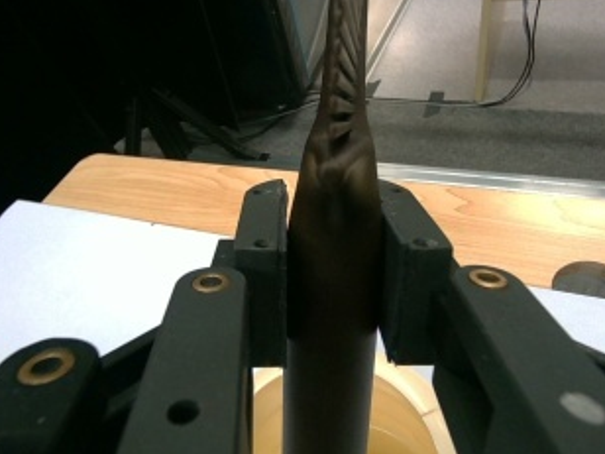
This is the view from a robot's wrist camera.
What's the camera depth reading for the spot at [228, 236]?
(A) 8.4 inches
(B) 15.0 inches
B
Find the real distance, not the image one, between the spot at [576, 166] and the spot at [560, 148].
(A) 0.9 inches
(B) 1.6 inches
(C) 3.1 inches
(D) 5.8 inches
C
What's the 3D distance the spot at [350, 203] to the spot at [323, 315]?
(A) 0.9 inches
(B) 1.7 inches
A
So how far away from us is the spot at [576, 166] in this picture?
(A) 46.4 inches
(B) 147.9 inches
(C) 100.5 inches
(D) 68.3 inches
A
i need the depth for the spot at [407, 297]
(A) 2.0 inches
(B) 5.1 inches
(C) 8.1 inches
(D) 3.2 inches
D
